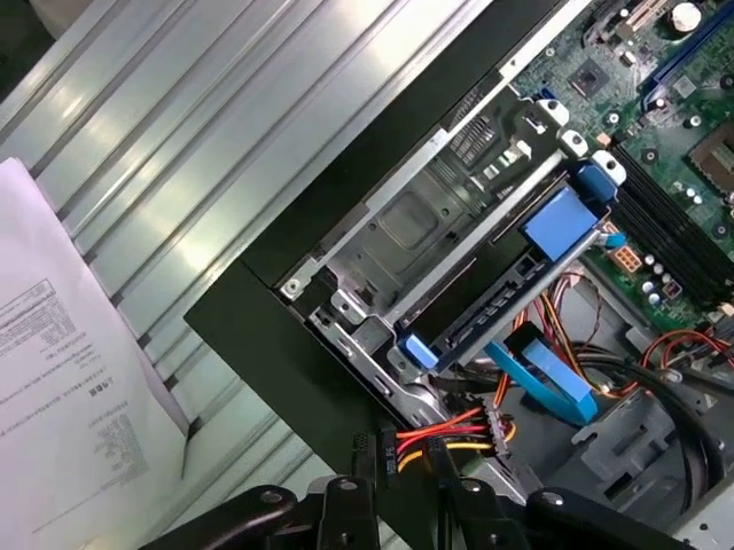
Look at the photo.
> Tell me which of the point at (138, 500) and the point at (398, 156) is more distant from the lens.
point at (138, 500)
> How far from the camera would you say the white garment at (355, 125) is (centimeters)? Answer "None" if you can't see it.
None
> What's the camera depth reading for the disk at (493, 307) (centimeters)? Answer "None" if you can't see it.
20.6
